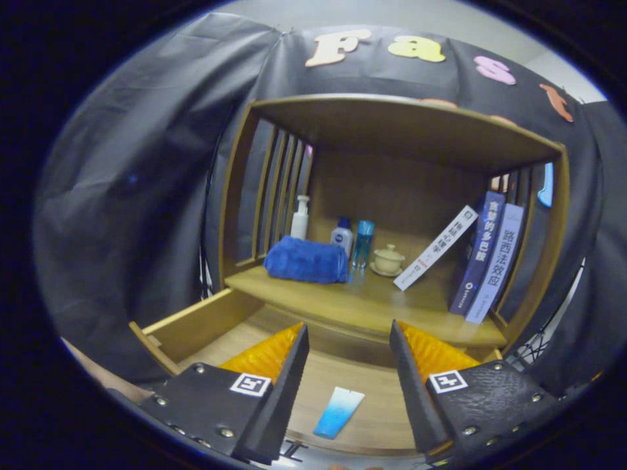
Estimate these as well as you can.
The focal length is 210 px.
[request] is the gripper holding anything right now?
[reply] No, the jaws are open with nothing held between them.
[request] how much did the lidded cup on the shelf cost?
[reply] Can't tell, there's no price visible in the photo.
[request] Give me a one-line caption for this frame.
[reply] A two-jawed gripper faces a small wooden shelf holding books, bottles and a blue cloth item, with an open drawer below.
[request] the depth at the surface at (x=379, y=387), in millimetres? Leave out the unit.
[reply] 261
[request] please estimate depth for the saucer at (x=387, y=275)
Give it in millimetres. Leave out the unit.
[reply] 493
